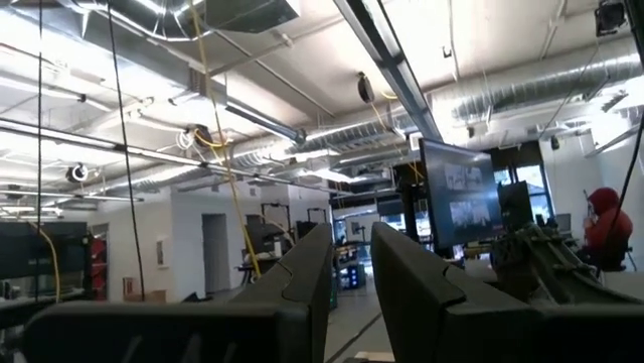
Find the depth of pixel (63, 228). roughly 2.408m
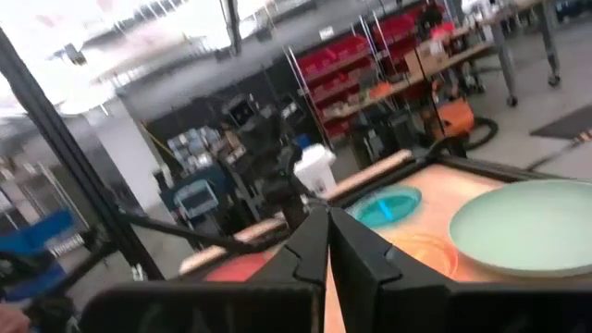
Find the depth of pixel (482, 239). roughly 0.432m
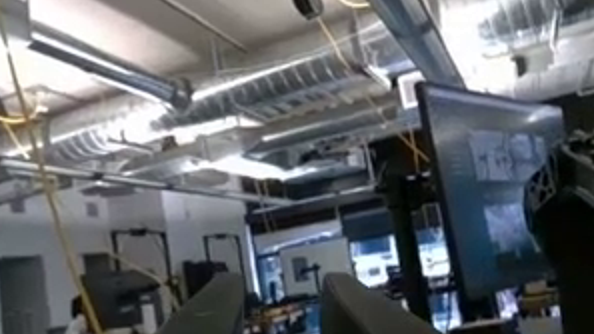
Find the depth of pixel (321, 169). roughly 6.048m
